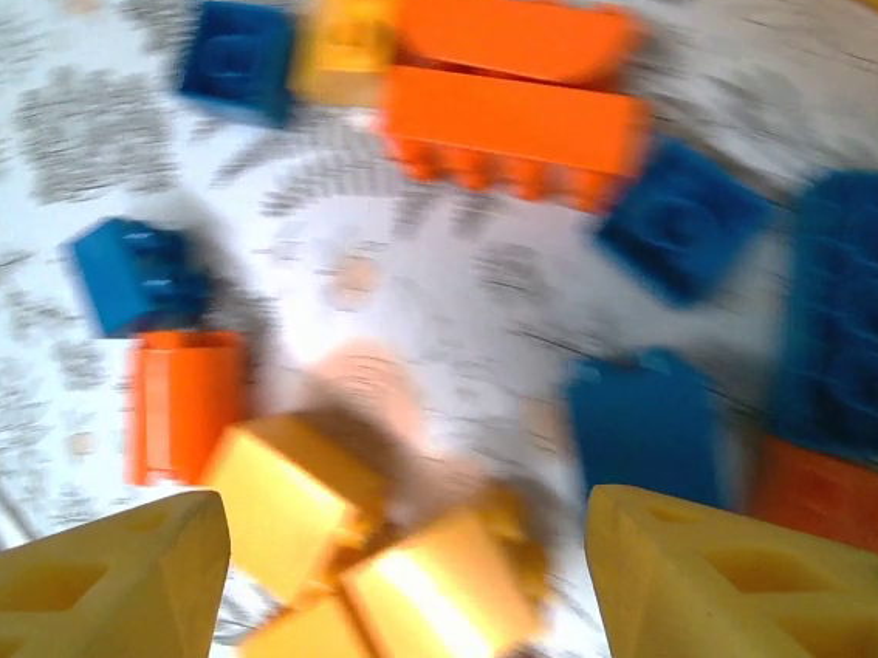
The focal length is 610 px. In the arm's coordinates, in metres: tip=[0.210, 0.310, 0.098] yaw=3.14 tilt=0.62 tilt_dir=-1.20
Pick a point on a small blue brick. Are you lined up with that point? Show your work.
Small blue brick: pixel (237, 58)
Going straight down, the gripper lands at: (478, 446)
Gap right in the picture ≈ -0.066 m
Gap up in the picture ≈ 0.117 m
Picture right, in the arm's axes = (cos(yaw), sin(yaw)) = (cos(3.14), sin(3.14)) = (-1.000, 0.002)
Picture up, in the arm's axes = (-sin(yaw), cos(yaw)) = (-0.002, -1.000)
Move = gap right × picture right + gap up × picture up = -0.066 × (-1.000, 0.002) + 0.117 × (-0.002, -1.000) = (0.066, -0.117) m
Target = tip + move = (0.210, 0.310) + (0.066, -0.117) = (0.276, 0.193) m
Length of the move = √(0.066² + (-0.117)²) = 0.134 m
Lined up (within 0.02 m)? 0.134 ≥ 0.02, so no
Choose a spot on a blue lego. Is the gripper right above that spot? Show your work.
Blue lego: pixel (682, 223)
Going straight down, the gripper lands at: (478, 446)
Gap right in the picture ≈ 0.055 m
Gap up in the picture ≈ 0.057 m
Picture right, in the arm's axes = (cos(yaw), sin(yaw)) = (cos(3.14), sin(3.14)) = (-1.000, 0.002)
Picture up, in the arm's axes = (-sin(yaw), cos(yaw)) = (-0.002, -1.000)
Move = gap right × picture right + gap up × picture up = 0.055 × (-1.000, 0.002) + 0.057 × (-0.002, -1.000) = (-0.055, -0.057) m
Target = tip + move = (0.210, 0.310) + (-0.055, -0.057) = (0.155, 0.253) m
Length of the move = √((-0.055)² + (-0.057)²) = 0.079 m
Lined up (within 0.02 m)? 0.079 ≥ 0.02, so no
